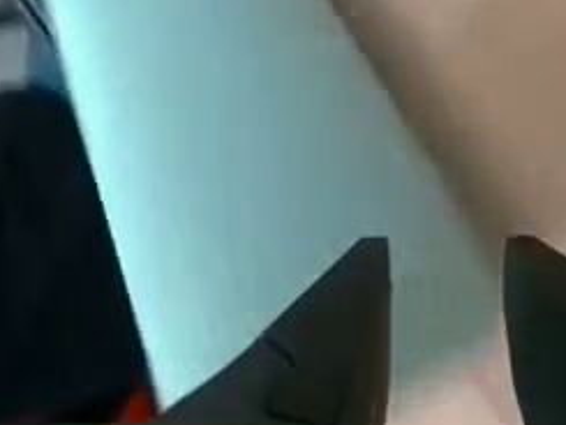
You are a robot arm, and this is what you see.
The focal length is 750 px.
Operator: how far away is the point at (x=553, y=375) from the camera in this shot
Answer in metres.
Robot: Close to 0.084 m.
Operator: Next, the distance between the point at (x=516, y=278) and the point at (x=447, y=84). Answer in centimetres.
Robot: About 7.2 cm, straight-line.
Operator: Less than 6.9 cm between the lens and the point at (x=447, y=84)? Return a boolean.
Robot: false
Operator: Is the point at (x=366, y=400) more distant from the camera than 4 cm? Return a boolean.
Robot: true
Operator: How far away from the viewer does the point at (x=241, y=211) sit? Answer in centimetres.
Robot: 14.2 cm.
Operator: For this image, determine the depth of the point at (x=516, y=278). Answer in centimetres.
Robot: Close to 9.8 cm.
